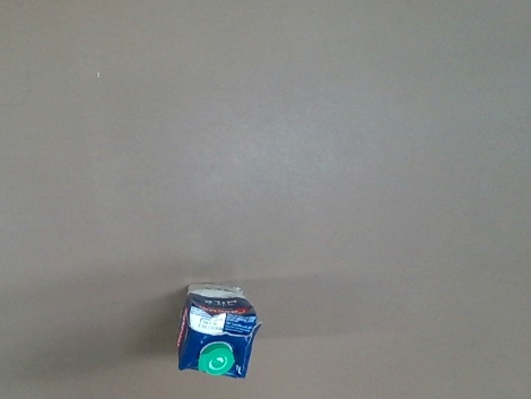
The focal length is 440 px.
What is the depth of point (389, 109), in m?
0.582
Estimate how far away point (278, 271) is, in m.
0.614
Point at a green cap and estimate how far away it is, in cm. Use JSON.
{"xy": [216, 356], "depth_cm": 41.3}
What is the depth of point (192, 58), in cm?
57.5
